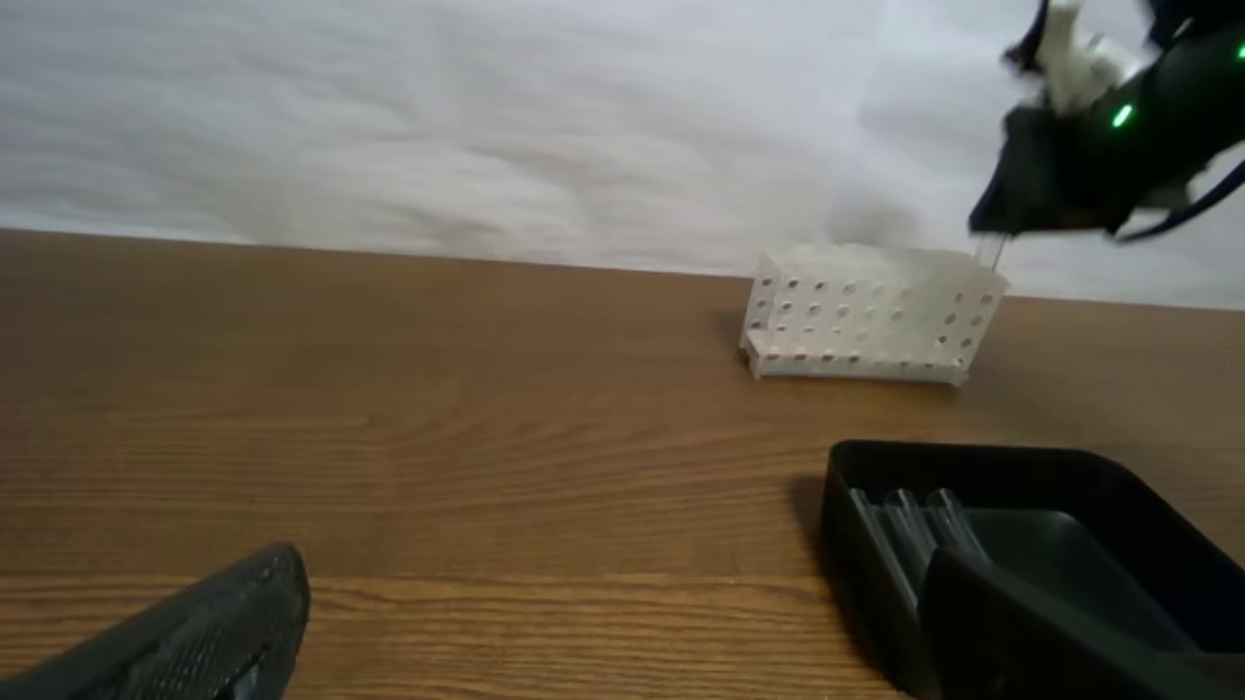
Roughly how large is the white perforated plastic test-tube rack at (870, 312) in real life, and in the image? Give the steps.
True size ≈ 18.8 cm
Edges: (747, 308), (992, 318)
Apparent size = √((992 - 747)² + (318 - 308)²) = 245 px
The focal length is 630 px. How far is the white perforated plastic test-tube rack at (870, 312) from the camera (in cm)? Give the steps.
Distance = focal length · true size / apparent size = 630 · 18.8 / 245 = 48.3 cm
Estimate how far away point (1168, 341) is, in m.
0.636
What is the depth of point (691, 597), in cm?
30.2
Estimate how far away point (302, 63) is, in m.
0.529
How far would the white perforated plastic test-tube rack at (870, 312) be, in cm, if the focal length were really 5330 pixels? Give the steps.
Distance = focal length · true size / apparent size = 5330 · 18.8 / 245 = 409.0 cm
